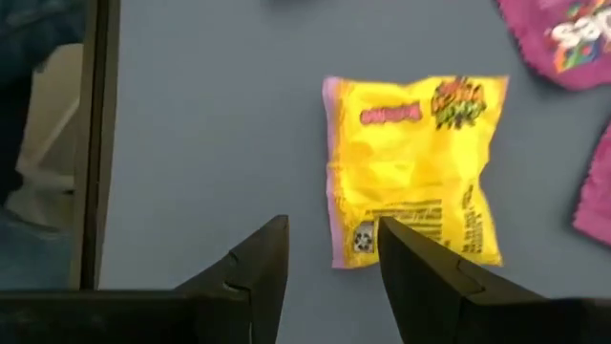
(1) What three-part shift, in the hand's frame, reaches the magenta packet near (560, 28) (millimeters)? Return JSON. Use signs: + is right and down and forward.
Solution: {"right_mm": 100, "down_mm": -68, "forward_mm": 53}
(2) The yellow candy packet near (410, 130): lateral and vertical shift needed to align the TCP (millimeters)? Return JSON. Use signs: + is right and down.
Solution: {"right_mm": 30, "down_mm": -29}
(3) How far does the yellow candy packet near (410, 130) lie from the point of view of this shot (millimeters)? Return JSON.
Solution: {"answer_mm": 122}
